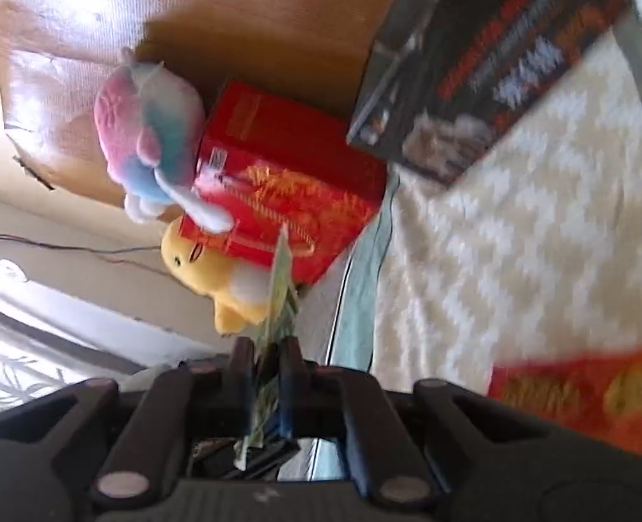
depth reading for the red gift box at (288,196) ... 19.3in.
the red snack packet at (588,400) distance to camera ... 5.5in.
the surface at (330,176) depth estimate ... 18.5in.
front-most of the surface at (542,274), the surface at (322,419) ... The surface at (322,419).
